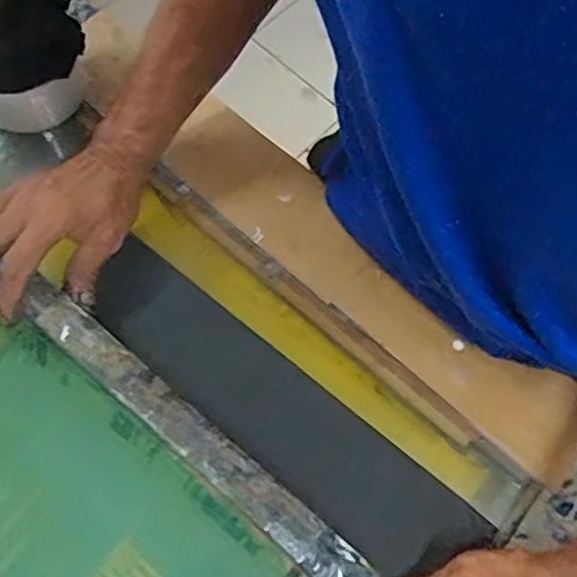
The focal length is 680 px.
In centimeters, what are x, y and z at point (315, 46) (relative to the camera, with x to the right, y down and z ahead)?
(5.5, -50.7, 138.4)

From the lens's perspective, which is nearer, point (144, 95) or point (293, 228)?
point (144, 95)

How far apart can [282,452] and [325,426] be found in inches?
1.42

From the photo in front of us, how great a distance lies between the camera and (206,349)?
1.673ft

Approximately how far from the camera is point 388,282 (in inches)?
20.56

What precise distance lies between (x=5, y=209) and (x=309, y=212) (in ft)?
0.735

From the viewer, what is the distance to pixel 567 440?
0.493 meters

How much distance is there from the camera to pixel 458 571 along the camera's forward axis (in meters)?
0.431

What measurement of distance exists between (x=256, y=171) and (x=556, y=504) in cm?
33.0

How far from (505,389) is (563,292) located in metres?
0.209

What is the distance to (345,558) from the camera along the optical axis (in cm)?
42.7

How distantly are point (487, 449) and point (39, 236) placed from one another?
1.137ft

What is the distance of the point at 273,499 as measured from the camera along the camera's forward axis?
0.439 meters

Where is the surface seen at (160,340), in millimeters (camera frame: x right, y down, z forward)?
(-94, 37, 499)

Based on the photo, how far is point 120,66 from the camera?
578 millimetres

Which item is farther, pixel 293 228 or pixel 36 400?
pixel 293 228

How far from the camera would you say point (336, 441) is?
1.633 ft

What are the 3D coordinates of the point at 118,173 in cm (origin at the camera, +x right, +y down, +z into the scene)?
(-12.4, -8.5, 48.8)

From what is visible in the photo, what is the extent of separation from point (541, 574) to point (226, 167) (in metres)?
0.360

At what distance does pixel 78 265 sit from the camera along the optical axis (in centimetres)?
47.7
